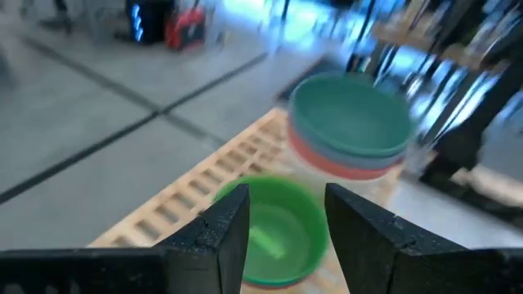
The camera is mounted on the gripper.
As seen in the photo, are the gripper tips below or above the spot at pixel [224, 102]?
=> Below.
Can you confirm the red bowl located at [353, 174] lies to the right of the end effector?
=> Yes.
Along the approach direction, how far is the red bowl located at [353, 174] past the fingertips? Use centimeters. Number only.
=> 18
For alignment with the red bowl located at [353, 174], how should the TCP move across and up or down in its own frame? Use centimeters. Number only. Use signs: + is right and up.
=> (9, -7)
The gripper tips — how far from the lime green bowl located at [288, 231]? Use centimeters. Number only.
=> 19
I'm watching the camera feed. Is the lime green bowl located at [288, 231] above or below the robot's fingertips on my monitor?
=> Below.
